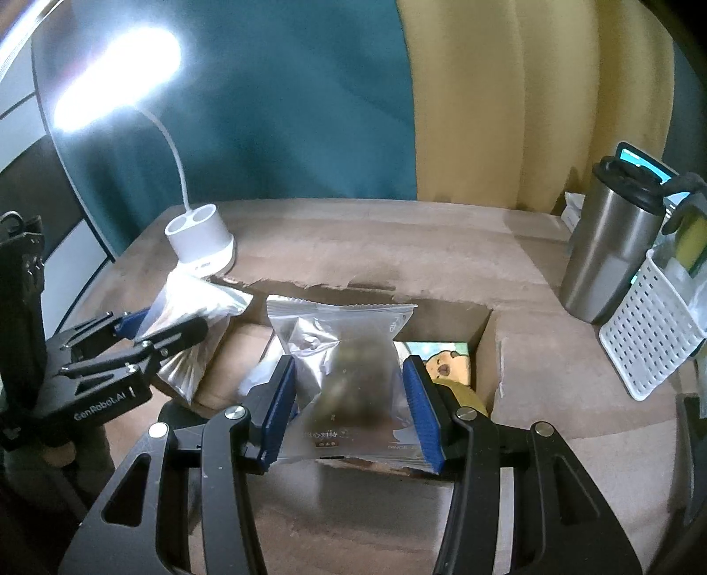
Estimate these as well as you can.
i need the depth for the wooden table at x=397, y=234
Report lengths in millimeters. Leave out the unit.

363

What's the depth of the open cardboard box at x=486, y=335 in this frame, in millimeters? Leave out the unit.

182

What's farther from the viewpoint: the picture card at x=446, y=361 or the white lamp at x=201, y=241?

white lamp

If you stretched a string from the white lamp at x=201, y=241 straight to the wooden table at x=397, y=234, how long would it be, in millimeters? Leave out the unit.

281

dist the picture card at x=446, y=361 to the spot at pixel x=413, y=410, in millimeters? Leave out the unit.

108

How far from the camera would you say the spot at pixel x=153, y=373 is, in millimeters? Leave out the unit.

115

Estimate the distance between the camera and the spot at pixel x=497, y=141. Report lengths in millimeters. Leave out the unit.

289

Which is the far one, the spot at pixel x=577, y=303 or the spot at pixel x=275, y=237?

spot at pixel x=275, y=237

